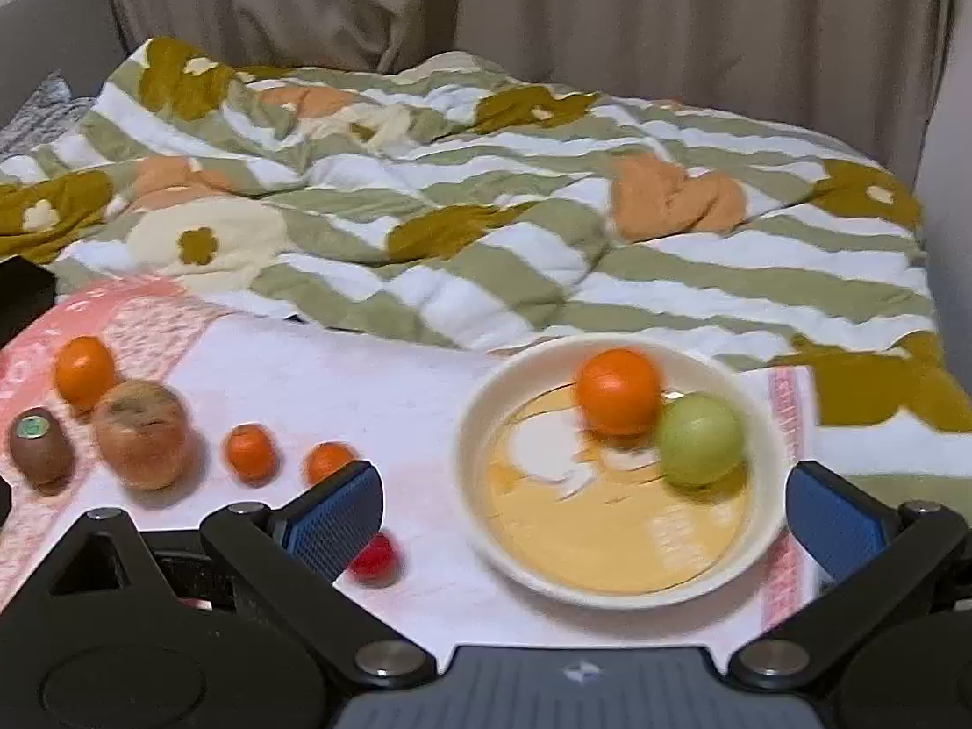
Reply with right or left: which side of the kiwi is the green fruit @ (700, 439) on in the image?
right

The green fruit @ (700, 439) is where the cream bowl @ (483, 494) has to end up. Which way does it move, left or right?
right

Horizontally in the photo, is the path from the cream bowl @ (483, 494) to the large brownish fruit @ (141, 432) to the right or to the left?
left

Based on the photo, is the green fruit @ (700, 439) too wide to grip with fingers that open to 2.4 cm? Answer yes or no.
yes

